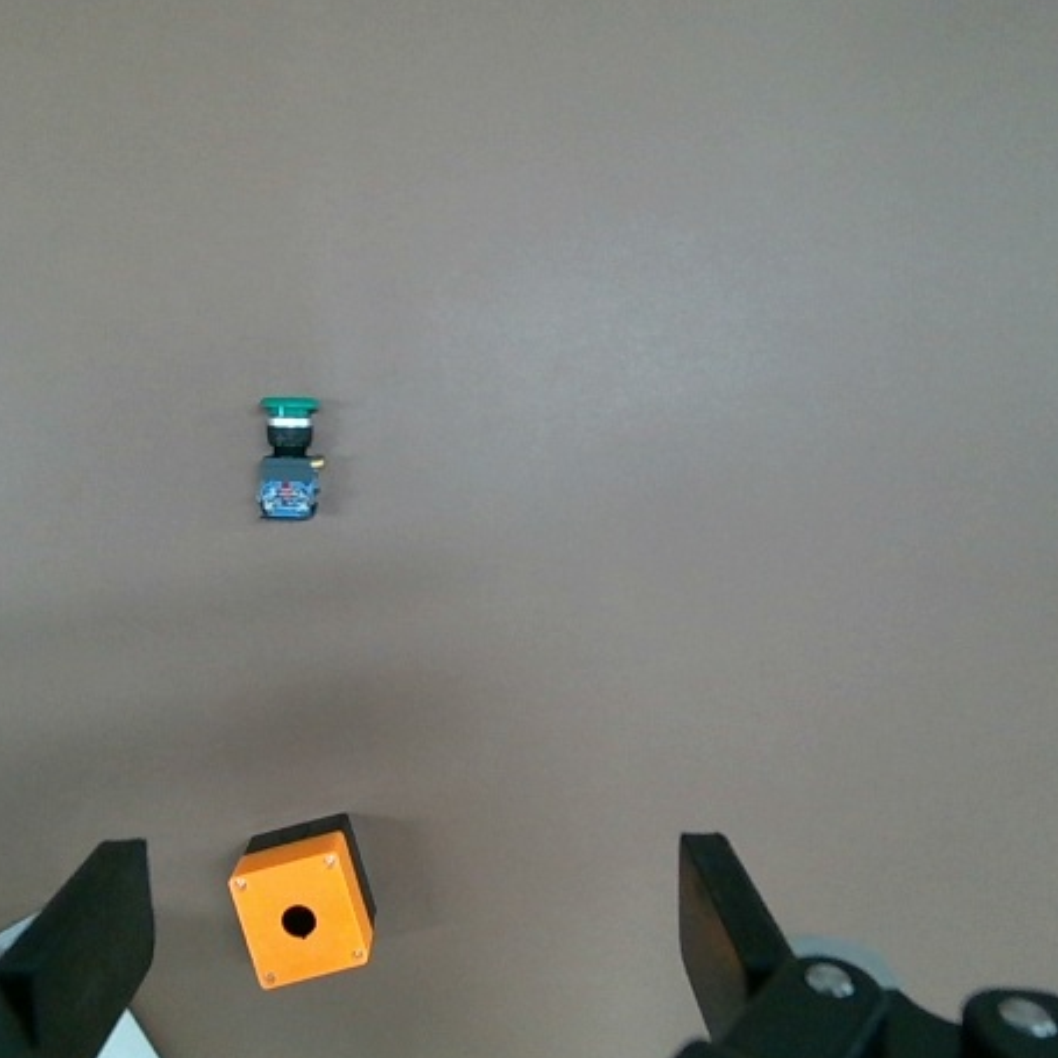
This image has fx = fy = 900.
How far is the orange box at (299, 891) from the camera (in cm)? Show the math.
Real size: about 9.7 cm
Edge pixels: (283, 828), (322, 974)
Size in pixels = sqrt((322 - 283)^2 + (974 - 828)^2) = 151 px
Depth = focal length * real size / size in pixels = 900 * 9.7 / 151 = 57.8 cm
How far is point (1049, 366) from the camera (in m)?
0.607
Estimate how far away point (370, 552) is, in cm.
61.6
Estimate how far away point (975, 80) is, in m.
0.587
